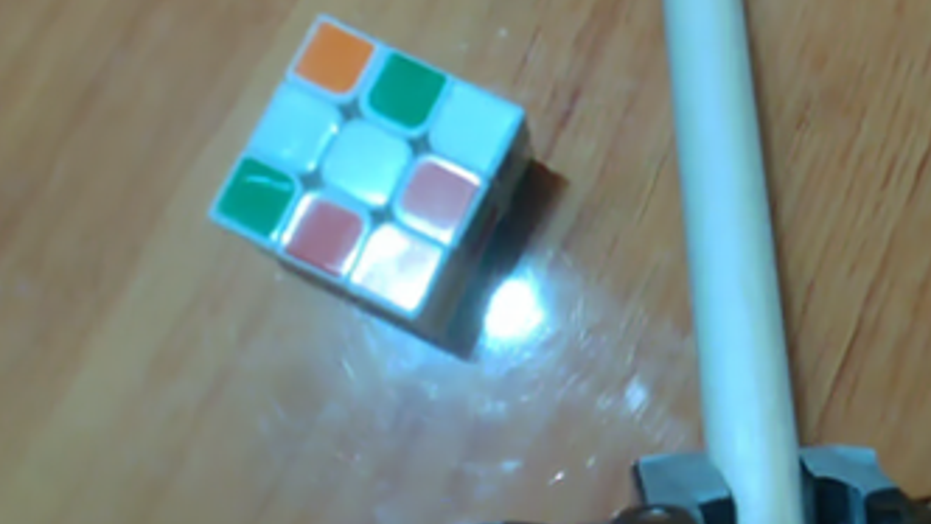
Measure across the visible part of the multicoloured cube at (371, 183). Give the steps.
Actual size ~ 5.4 cm
Edge pixels: (322, 282), (429, 69)
Apparent size = sqrt((429 - 322)**2 + (282 - 69)**2) = 238 px
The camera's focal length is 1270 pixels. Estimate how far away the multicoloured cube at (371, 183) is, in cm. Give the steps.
Distance from the camera = focal length * actual size / apparent size = 1270 * 5.4 / 238 = 28.8 cm
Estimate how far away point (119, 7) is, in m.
0.360
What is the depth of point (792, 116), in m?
0.343
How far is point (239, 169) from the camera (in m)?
0.290
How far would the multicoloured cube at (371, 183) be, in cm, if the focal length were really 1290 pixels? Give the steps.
Distance from the camera = focal length * actual size / apparent size = 1290 * 5.4 / 238 = 29.3 cm
